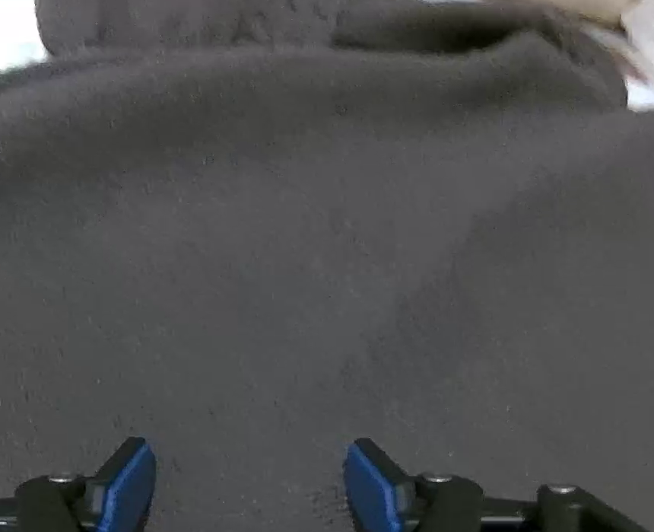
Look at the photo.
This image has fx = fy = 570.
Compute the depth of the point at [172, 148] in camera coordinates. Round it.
21 cm
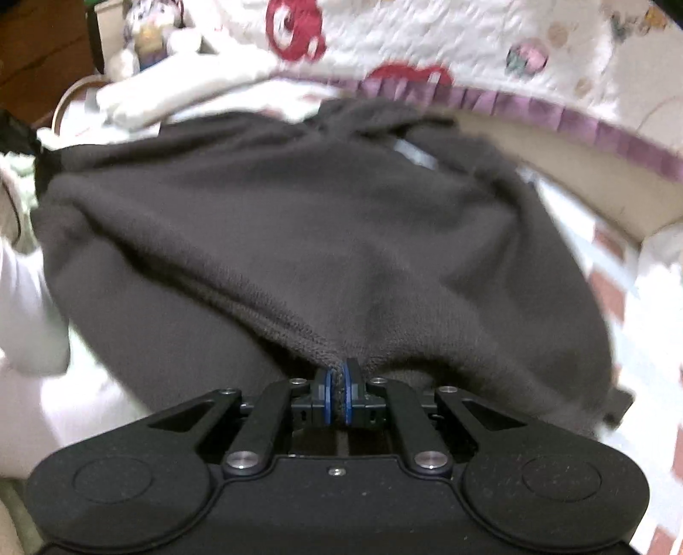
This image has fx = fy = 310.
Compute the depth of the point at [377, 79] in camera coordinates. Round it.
52 cm
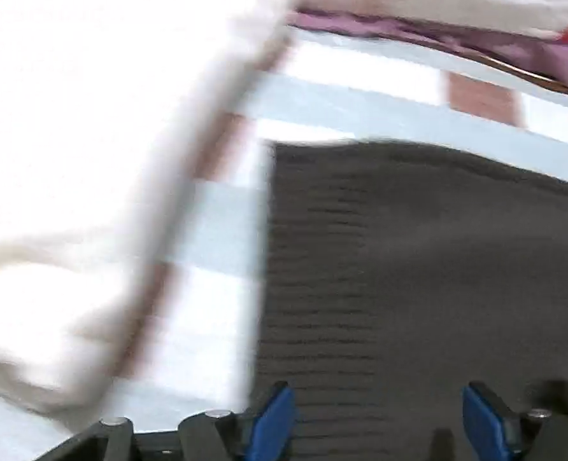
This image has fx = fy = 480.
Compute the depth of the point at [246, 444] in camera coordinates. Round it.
10 cm
